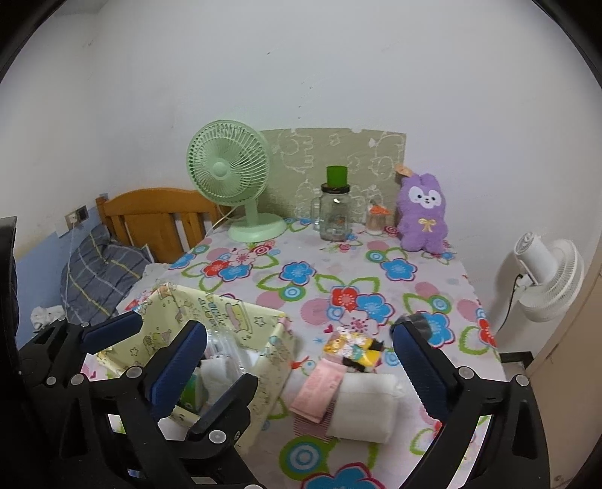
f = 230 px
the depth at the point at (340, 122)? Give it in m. 0.559
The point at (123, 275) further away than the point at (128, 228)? no
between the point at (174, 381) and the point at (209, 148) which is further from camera point at (209, 148)
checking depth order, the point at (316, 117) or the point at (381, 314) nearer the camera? point at (381, 314)
